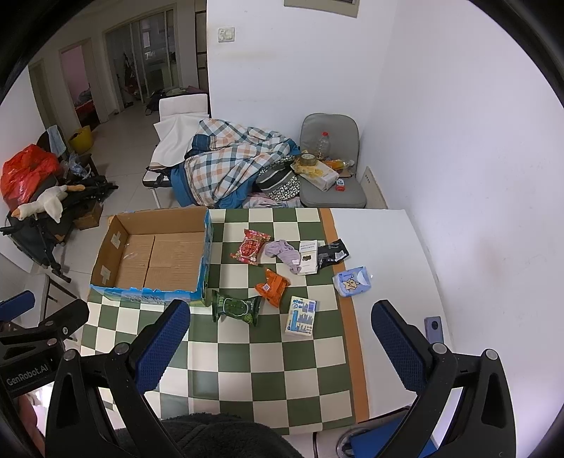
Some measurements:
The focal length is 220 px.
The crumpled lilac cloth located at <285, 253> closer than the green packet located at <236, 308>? No
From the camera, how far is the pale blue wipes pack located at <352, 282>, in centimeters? That's 59.2 cm.
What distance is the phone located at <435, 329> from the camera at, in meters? Roughly 0.527 m from the viewpoint.
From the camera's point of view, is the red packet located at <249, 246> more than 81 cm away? No
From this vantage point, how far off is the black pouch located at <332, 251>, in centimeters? It's roughly 65.8 cm from the lens.
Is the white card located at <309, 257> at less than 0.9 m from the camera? Yes
